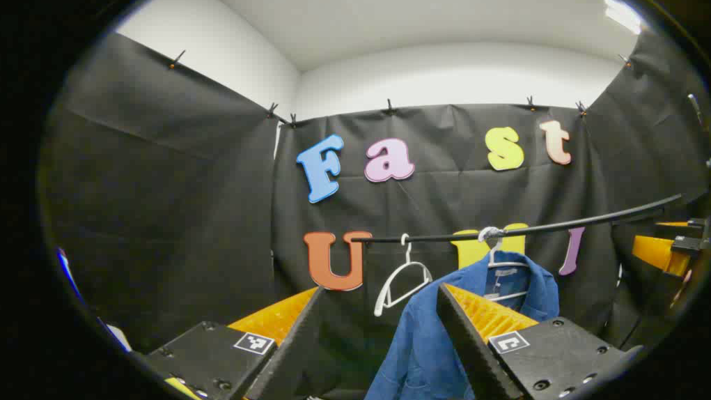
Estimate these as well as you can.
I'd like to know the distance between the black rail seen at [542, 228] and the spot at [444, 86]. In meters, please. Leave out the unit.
1.64
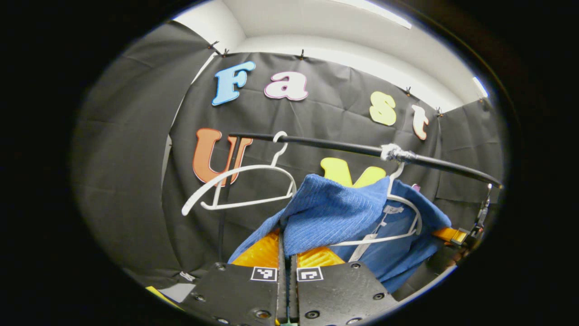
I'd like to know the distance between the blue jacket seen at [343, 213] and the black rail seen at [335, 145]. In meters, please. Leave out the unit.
0.15
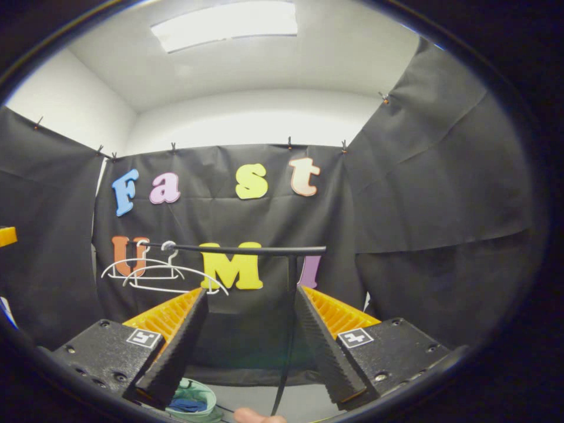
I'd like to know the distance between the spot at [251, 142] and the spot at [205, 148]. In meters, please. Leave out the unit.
0.33
